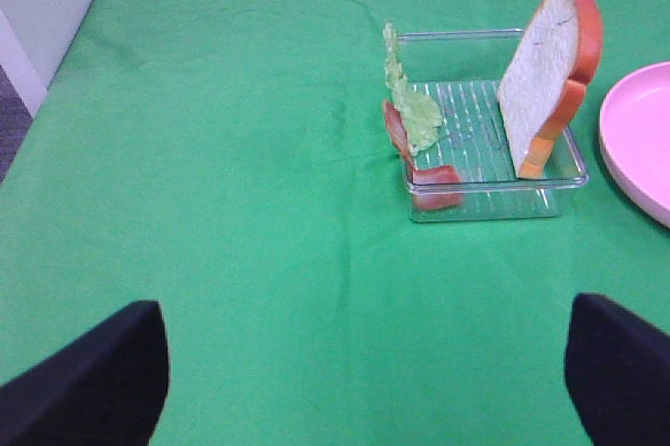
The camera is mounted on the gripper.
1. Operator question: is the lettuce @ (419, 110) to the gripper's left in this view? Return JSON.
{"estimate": false}
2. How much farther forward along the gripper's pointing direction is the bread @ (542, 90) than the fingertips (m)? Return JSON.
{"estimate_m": 0.331}
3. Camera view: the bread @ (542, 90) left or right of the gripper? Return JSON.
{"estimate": "right"}
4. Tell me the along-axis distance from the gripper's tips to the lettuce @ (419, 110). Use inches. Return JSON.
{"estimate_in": 16.0}
